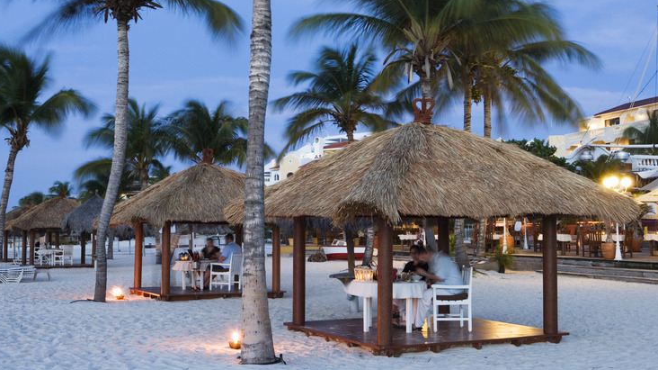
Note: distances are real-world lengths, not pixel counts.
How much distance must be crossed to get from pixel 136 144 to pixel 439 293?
2151 centimetres

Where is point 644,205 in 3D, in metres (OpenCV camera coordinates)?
(10.35, 0.68, 22.31)

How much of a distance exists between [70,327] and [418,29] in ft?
32.5

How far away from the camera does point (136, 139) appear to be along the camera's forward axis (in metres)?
28.2

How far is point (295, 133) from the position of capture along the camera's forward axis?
23.8m

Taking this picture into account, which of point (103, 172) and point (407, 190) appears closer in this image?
point (407, 190)

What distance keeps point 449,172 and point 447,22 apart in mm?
7879

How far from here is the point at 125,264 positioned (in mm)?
29940

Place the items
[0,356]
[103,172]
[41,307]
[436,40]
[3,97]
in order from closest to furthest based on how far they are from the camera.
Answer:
[0,356]
[41,307]
[436,40]
[3,97]
[103,172]

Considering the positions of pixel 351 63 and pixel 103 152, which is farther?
pixel 103 152

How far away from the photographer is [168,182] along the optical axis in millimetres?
16079

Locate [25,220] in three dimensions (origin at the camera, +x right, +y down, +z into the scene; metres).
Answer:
(-12.46, 1.44, 27.77)

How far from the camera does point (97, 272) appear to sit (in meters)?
14.1

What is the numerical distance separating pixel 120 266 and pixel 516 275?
1629 cm

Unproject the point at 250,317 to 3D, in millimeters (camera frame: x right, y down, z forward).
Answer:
(-864, 1451, 7453)

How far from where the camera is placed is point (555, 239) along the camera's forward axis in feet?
30.7

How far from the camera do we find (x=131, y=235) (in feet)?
114

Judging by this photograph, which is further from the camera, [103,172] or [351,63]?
[103,172]

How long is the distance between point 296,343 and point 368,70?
1607 cm

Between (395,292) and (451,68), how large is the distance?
1246cm

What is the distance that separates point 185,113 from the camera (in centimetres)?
2771

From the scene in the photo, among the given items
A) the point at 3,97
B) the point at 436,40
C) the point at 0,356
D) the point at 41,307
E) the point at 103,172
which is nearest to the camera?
the point at 0,356

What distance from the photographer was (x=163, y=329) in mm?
10403
